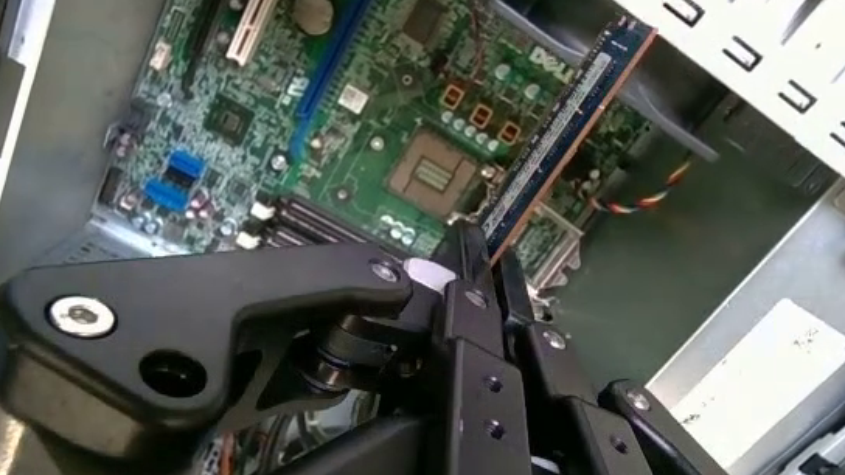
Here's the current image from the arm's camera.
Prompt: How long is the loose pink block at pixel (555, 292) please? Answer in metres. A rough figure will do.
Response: Not found

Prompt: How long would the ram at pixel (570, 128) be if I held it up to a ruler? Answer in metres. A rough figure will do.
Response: 0.06

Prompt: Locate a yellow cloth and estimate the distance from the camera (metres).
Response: Not in the image

